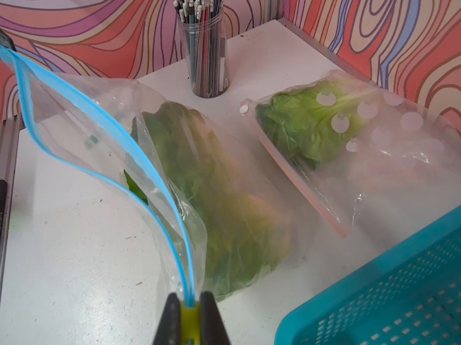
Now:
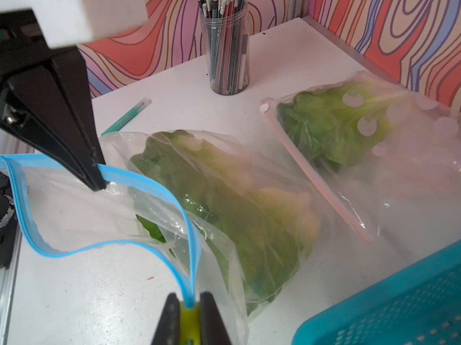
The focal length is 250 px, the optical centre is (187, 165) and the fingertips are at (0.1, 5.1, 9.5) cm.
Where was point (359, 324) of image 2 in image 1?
[346, 308]
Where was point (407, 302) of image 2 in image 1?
[391, 282]
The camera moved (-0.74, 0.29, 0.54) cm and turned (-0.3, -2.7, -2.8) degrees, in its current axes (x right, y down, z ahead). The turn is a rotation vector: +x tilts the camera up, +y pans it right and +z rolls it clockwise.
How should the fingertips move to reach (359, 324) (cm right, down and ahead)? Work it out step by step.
In image 1: (346, 308)
Lens distortion: small
With the camera's turn undone = (346, 308) rotated by (0.3, 2.7, 2.8) degrees = (355, 319)
Shift in y = 319 - 324 = -5 px, too small to triangulate
Depth ~ 21.6 cm
Right of the camera ~ 14.9 cm
Down from the camera ~ 12.9 cm
From the fingertips = (right, down, depth) - fingertips = (14.9, 12.9, 21.6) - (0.1, 5.1, 9.5) = (14.8, 7.8, 12.1) cm
Between the fingers? no
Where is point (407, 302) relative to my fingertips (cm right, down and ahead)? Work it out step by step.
In image 1: (391, 282)
Lens distortion: small
With the camera's turn undone = (391, 282) rotated by (0.3, 2.7, 2.8) degrees = (405, 296)
Shift in y = 296 - 302 = -6 px, too small to triangulate
Depth ~ 22.4 cm
Right of the camera ~ 19.8 cm
Down from the camera ~ 11.5 cm
From the fingertips = (right, down, depth) - fingertips = (19.8, 11.5, 22.4) - (0.1, 5.1, 9.5) = (19.7, 6.4, 12.9) cm
Between the fingers? no
